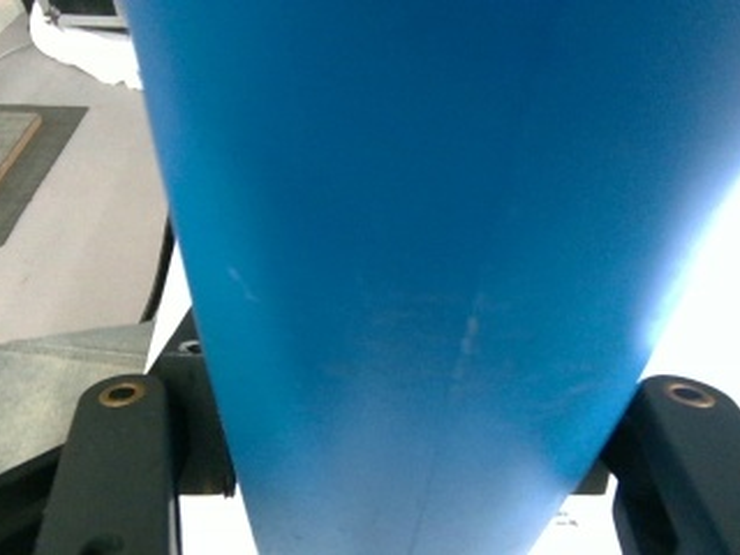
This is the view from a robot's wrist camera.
(1) Can you estimate how far the surface at (459, 496) is from the surface at (188, 350)? (Unit: centimetres) Tell me briefly.
Solution: 5.0 centimetres
(2) What's the distance from my viewpoint to the surface at (546, 368)? (Unit: centimetres) Answer in a sentence.
Solution: I'd estimate 5.3 centimetres.
(3) what is distance of the surface at (264, 139) to the camera
(Unit: centimetres) Answer in a sentence.
Solution: Its depth is about 3.7 centimetres.
(4) Give me the direct distance from the surface at (660, 398) to the surface at (507, 468). (Unit: centimetres) Tell me briefly.
Solution: Approximately 2.7 centimetres.
